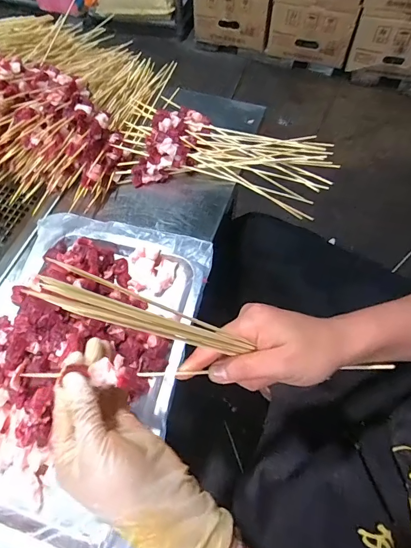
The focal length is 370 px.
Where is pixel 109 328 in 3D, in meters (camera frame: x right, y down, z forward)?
(-0.101, 0.053, 0.392)

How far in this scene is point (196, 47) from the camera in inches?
60.88

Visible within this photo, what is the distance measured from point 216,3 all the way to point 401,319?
1458 mm

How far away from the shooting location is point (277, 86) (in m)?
1.51

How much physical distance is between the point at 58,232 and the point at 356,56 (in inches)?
53.10

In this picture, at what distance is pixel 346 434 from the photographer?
1.553ft

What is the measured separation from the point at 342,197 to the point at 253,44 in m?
0.71

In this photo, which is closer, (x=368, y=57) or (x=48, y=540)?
(x=48, y=540)

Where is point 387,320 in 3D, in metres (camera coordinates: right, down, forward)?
(0.149, 0.035, 0.334)

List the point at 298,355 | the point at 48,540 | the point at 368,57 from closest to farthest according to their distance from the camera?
the point at 298,355 < the point at 48,540 < the point at 368,57

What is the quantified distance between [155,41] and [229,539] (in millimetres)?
1818

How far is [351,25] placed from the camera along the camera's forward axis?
118.6 cm

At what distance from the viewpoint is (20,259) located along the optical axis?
0.46 m

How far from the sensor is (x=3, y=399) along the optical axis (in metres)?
0.37

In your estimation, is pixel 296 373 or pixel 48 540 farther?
pixel 48 540

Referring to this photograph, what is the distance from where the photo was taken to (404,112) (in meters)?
1.39

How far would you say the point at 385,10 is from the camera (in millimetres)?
1178

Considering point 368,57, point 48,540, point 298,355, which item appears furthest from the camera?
point 368,57

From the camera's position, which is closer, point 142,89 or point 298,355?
point 298,355

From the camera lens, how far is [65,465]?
0.902 ft

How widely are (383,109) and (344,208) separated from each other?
1.323ft

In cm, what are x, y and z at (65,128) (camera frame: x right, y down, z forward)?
(-18.7, -19.5, 46.0)

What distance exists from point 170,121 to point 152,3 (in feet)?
4.03
